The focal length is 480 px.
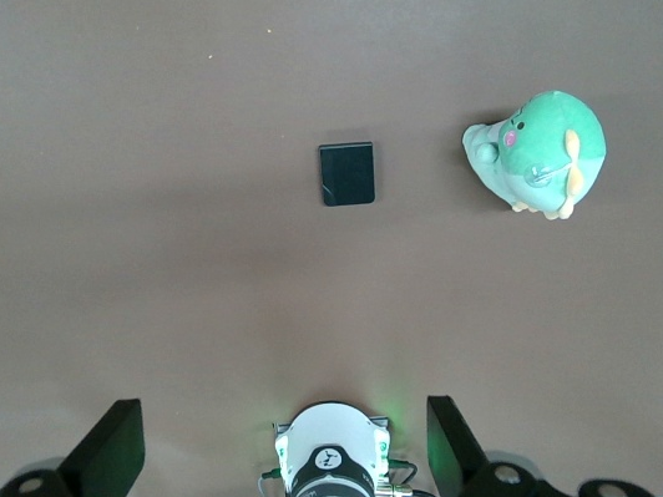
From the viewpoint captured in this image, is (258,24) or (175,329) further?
(175,329)

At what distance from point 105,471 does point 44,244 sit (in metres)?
0.683

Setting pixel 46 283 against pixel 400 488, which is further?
pixel 400 488

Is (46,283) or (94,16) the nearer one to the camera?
(94,16)

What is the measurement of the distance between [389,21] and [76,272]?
0.569 meters

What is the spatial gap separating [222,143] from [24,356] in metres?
0.482

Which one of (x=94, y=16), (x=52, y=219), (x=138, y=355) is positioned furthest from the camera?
(x=138, y=355)

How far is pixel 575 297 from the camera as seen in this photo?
729 millimetres

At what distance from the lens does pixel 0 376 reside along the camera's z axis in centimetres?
77.3

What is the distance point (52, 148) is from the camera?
648 mm

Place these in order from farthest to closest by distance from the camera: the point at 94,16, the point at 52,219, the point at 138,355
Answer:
the point at 138,355
the point at 52,219
the point at 94,16

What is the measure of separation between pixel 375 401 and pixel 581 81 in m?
0.555

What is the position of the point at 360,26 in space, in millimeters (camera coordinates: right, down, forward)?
(37, -282, 601)

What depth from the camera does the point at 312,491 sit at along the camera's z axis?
2.125 ft

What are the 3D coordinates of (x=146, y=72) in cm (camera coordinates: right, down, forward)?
(-24.4, -23.2, 61.7)

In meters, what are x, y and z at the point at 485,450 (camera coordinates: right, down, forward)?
(0.258, 0.338, 0.825)

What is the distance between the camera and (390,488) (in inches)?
30.63

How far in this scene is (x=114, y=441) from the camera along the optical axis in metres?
0.128

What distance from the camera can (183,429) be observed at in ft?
2.652

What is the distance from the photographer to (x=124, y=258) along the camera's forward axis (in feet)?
2.309

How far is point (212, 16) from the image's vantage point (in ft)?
1.952

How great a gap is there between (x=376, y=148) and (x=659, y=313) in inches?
19.66

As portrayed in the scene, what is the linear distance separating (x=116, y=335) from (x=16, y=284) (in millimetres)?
167
